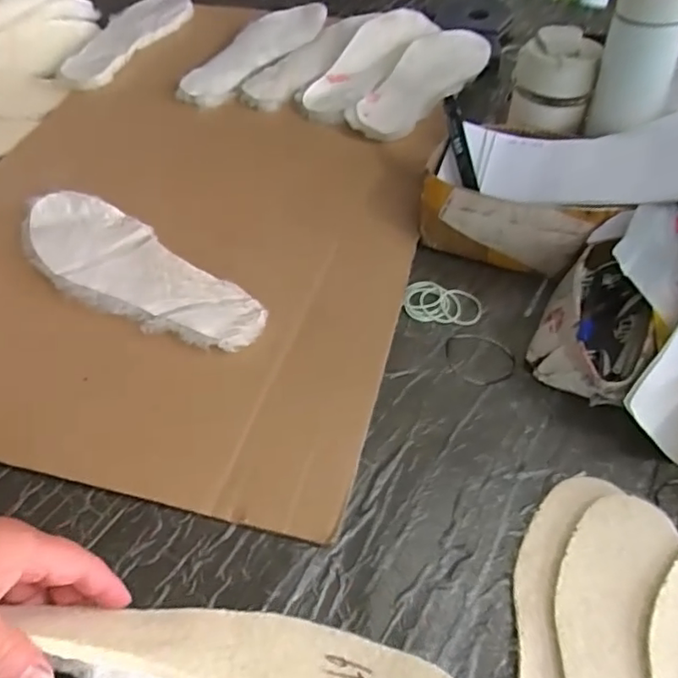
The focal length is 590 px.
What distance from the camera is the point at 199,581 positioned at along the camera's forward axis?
0.408 metres

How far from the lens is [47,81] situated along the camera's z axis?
82.9 cm

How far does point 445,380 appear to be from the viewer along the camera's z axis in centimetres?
51.5

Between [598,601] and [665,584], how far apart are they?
0.045 m

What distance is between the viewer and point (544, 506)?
43.2 centimetres

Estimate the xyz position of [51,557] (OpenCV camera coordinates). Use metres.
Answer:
(-0.150, 0.114, 0.309)

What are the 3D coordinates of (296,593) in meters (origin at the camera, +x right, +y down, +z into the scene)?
(-0.029, 0.172, 0.400)

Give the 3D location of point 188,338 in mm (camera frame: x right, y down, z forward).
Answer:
(-132, 0, 521)

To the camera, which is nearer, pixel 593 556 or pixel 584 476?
pixel 593 556

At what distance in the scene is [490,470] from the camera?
1.498 ft

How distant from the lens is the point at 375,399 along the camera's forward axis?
0.501 metres

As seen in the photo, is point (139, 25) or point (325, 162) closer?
point (325, 162)

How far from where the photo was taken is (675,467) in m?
0.453

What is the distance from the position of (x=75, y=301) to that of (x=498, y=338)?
0.394 m

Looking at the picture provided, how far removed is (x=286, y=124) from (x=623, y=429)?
55.3 cm

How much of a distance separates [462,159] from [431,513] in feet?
1.139

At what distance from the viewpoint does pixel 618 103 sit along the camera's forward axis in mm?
574

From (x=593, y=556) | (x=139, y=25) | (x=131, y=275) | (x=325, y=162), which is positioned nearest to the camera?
(x=593, y=556)

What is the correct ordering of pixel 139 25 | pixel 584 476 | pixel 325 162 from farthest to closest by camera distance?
pixel 139 25, pixel 325 162, pixel 584 476

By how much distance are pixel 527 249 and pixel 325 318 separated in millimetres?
204

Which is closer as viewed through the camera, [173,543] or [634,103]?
[173,543]

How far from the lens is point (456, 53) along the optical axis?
0.811 m

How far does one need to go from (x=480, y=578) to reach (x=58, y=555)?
26.6cm
